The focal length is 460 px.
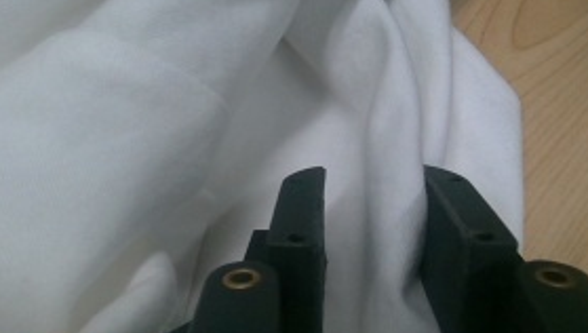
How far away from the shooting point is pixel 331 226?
0.099 m

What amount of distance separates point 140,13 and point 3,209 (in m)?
0.045

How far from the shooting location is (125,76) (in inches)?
3.50

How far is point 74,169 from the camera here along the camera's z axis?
0.087 m

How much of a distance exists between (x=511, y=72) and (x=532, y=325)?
0.105 meters

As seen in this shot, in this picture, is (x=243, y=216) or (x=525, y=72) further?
(x=525, y=72)

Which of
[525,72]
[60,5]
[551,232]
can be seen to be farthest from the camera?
[525,72]

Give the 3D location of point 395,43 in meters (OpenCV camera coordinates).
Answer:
(0.024, -0.029, 0.109)

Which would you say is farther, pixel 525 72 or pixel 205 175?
pixel 525 72

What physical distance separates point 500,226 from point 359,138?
0.148 feet

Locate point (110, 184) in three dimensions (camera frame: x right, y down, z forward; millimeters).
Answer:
(-33, 3, 86)

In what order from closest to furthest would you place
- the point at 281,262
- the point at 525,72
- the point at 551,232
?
the point at 281,262 → the point at 551,232 → the point at 525,72

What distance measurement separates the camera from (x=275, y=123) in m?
0.119

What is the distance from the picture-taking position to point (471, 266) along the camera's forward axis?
0.071 metres

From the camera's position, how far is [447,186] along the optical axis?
88mm

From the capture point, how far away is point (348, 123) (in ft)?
0.384

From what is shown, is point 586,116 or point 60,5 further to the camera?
point 586,116

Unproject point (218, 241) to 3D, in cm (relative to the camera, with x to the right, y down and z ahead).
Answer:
(-1.6, 1.6, 10.0)

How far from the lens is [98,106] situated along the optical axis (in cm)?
8.9

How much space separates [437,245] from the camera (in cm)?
8.3

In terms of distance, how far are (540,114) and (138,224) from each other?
11.8 centimetres
